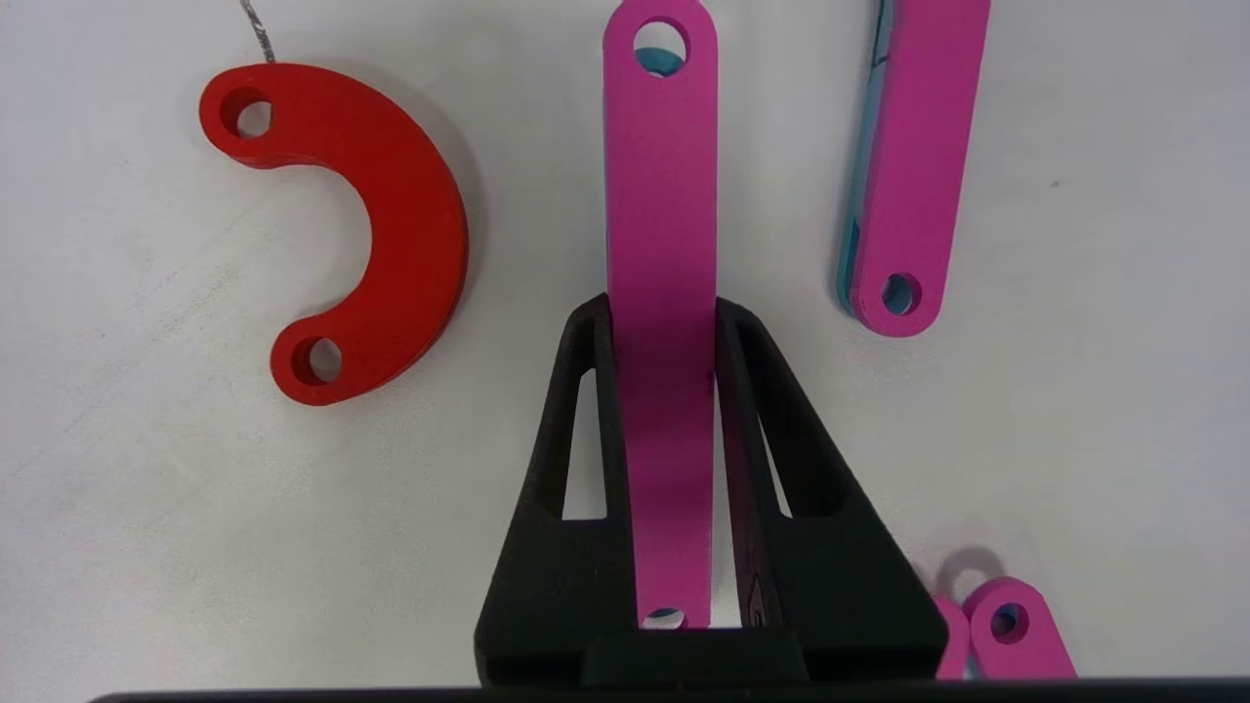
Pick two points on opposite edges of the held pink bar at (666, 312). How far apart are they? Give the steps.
Actual size ≈ 1.9 cm
Edge pixels: (611, 312), (715, 312)
Size in pixels = 715 - 611 = 104 px
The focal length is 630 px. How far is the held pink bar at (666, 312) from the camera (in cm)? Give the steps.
Distance from the camera = focal length · actual size / size in pixels = 630 · 1.9 / 104 = 11.5 cm
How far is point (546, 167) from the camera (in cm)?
13.8
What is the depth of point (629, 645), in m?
0.060
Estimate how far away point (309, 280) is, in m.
0.133
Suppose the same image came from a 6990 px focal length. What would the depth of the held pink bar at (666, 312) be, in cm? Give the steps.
Distance from the camera = focal length · actual size / size in pixels = 6990 · 1.9 / 104 = 127.7 cm
